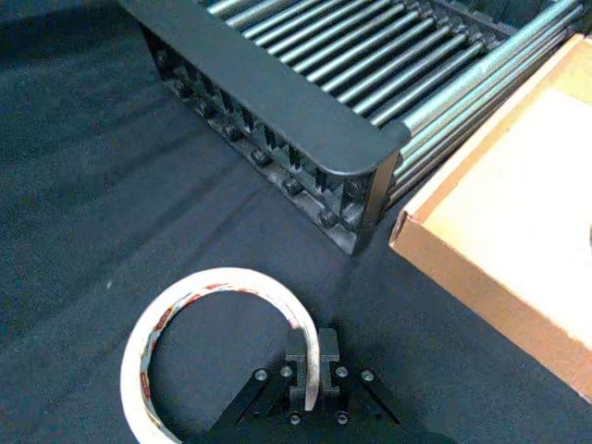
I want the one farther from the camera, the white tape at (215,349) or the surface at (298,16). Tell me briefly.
Farther: the surface at (298,16)

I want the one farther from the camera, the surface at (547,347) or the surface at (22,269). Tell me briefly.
Farther: the surface at (22,269)

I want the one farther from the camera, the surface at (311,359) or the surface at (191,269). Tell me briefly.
Farther: the surface at (191,269)

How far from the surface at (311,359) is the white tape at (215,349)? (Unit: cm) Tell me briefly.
Roughly 5.2 cm in a straight line.

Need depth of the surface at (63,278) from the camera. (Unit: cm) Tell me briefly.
Roughly 21.3 cm.

